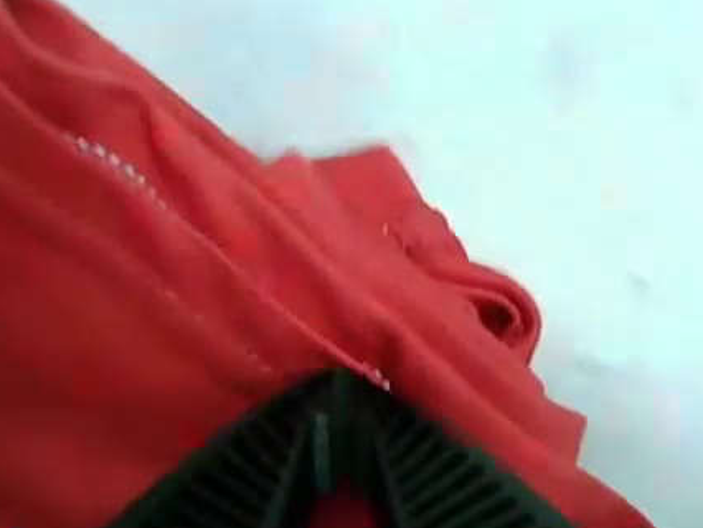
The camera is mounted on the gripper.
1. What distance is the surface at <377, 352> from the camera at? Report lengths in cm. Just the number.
12.7
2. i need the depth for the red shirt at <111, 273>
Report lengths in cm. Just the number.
12.4
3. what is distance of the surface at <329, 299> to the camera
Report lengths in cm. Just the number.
12.6
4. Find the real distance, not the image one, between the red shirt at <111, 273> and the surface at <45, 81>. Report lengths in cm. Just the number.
3.2
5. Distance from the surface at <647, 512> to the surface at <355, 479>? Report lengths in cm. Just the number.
7.0
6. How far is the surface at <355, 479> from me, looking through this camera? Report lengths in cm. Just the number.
12.3
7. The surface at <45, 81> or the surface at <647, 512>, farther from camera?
surface at <647, 512>
